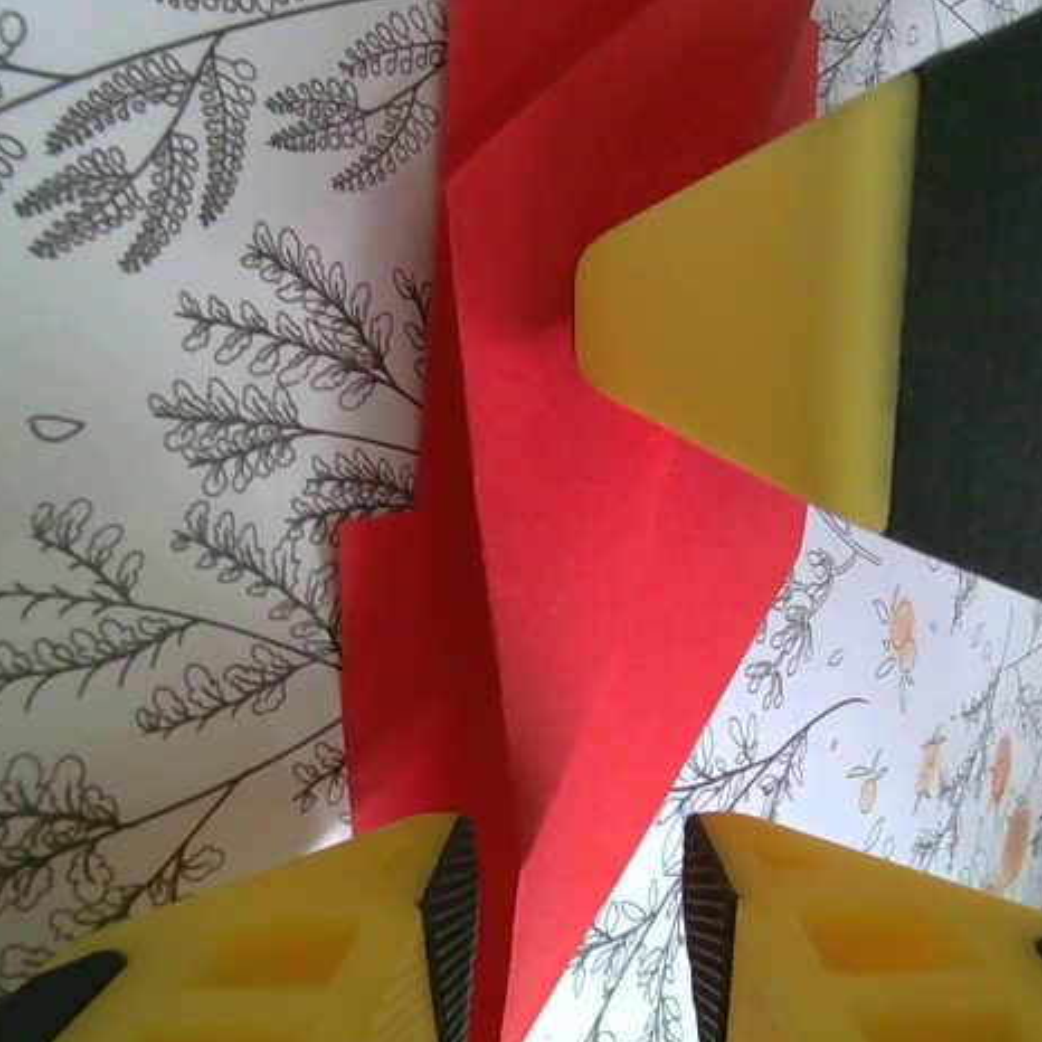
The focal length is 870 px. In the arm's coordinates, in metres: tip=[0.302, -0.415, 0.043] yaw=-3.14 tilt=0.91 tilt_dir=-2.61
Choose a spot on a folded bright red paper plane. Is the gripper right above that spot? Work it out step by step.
Folded bright red paper plane: pixel (580, 642)
Spot straight below the gripper: (438, 799)
Error right in the picture ≈ 0.021 m
Error up in the picture ≈ 0.018 m
Picture right, in the arm's axes = (cos(yaw), sin(yaw)) = (cos(-3.14), sin(-3.14)) = (-1.000, -0.002)
Picture up, in the arm's axes = (-sin(yaw), cos(yaw)) = (0.002, -1.000)
Move = error right × picture right + error up × picture up = 0.021 × (-1.000, -0.002) + 0.018 × (0.002, -1.000) = (-0.021, -0.018) m
Goal = tip + move = (0.302, -0.415) + (-0.021, -0.018) = (0.281, -0.433) m
Distance to move = √((-0.021)² + (-0.018)²) = 0.028 m
Lined up (within 0.02 m)? 0.028 ≥ 0.02, so no
